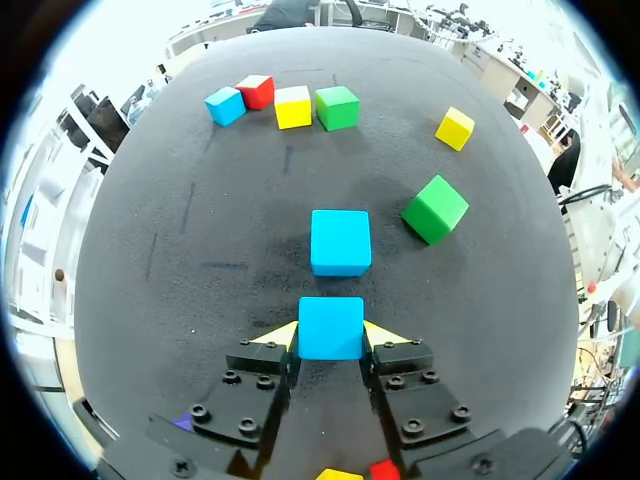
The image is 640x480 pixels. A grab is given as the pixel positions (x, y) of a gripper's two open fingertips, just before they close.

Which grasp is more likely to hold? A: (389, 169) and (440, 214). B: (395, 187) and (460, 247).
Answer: B

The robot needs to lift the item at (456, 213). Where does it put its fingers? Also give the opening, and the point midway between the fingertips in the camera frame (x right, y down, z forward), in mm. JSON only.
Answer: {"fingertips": [[395, 190], [460, 243]], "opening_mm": 62, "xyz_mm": [71, -20, 137]}

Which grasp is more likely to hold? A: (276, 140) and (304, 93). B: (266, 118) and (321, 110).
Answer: A

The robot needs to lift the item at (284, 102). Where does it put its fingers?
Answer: [[265, 127], [312, 99]]

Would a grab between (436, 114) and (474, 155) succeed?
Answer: Yes

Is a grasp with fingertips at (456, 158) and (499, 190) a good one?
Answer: No

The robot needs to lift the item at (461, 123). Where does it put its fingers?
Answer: [[431, 120], [472, 147]]

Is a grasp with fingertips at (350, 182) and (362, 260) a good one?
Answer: No

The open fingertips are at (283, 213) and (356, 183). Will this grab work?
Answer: No

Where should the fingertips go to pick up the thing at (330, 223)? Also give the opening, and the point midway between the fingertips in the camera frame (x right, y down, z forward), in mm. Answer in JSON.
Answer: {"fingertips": [[294, 249], [379, 250]], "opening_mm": 52, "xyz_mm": [5, 3, 127]}

